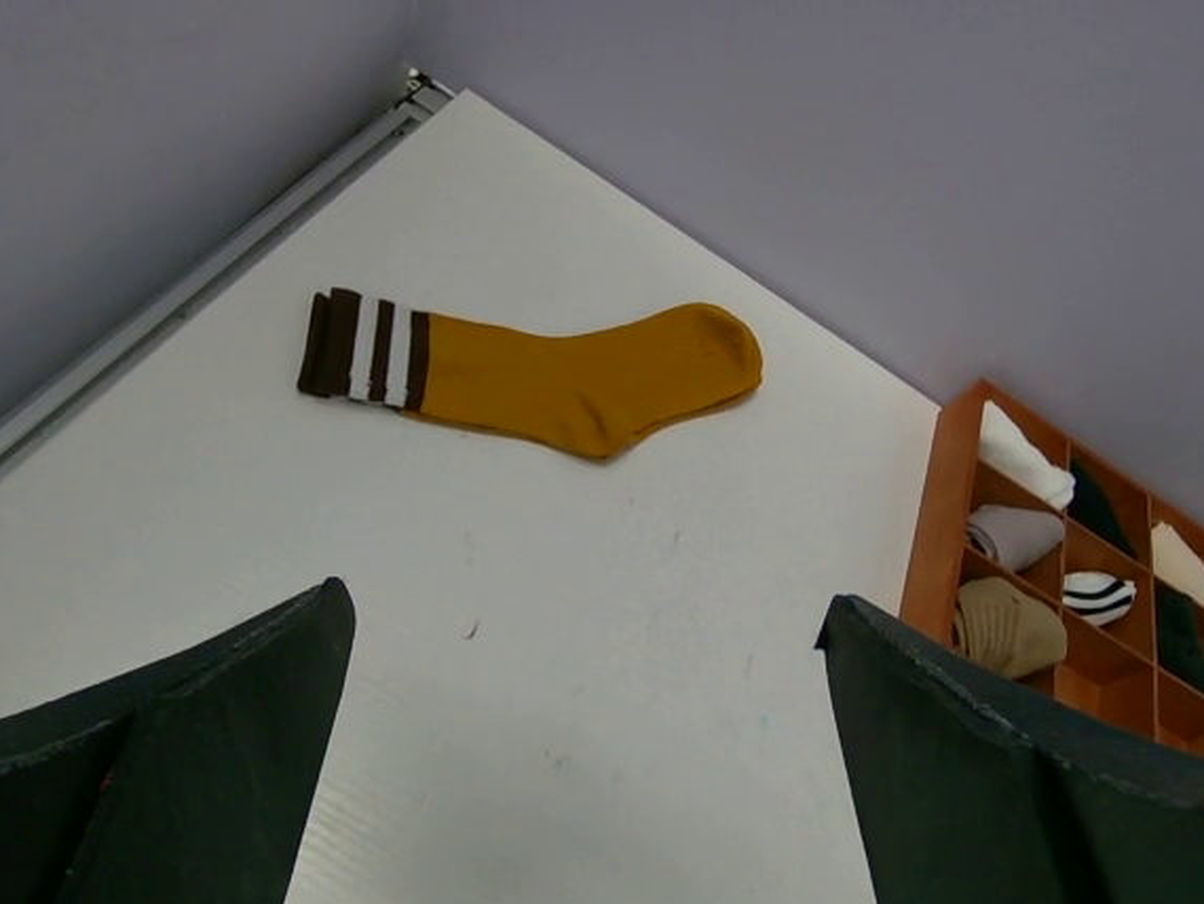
> Is the striped cuff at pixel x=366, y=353 sitting left or right of the sock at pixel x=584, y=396 in the photo?
Left.
> Hey, quick question: would the striped cuff be too wide for the gripper if the fingers open to 3 cm? Reply YES or NO.
YES.
